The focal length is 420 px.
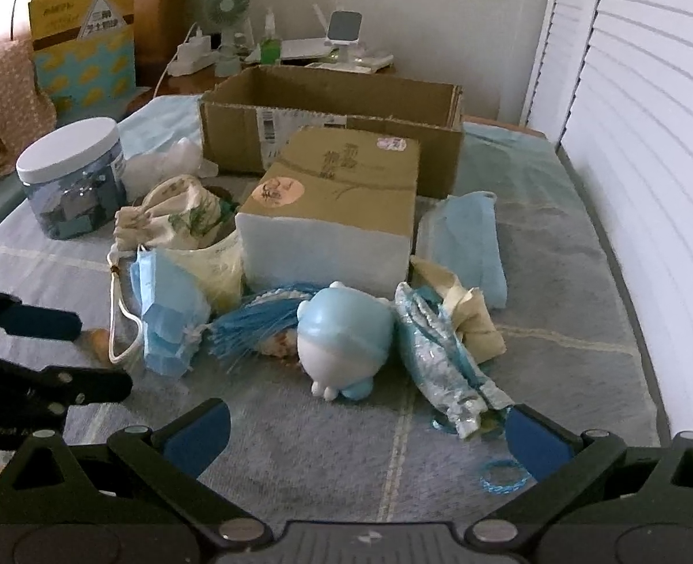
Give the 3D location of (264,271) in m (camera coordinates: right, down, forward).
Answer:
(-0.047, -0.006, 0.245)

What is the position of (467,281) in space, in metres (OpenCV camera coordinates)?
(0.072, -0.001, 0.249)

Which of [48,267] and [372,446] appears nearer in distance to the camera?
[372,446]

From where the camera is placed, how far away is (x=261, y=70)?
0.429 meters

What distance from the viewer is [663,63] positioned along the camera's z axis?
0.248 m

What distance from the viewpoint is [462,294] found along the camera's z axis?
222mm

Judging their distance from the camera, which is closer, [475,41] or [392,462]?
[392,462]

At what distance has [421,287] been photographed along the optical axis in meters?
0.245

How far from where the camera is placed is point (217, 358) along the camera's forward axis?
224 mm

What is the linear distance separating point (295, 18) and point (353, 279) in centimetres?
96.5

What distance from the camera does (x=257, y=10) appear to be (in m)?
0.925

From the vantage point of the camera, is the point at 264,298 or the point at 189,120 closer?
the point at 264,298

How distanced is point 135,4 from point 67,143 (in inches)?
29.25

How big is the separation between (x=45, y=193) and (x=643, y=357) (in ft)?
1.529

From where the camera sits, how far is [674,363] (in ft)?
0.691

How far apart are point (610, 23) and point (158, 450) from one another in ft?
1.790

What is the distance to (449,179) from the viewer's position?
0.336 metres

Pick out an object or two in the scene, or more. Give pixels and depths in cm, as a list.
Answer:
- closed box [329,211]: 22.7 cm
- open carton [329,119]: 32.2 cm
- jar [73,179]: 28.4 cm
- bed [557,267]: 28.5 cm
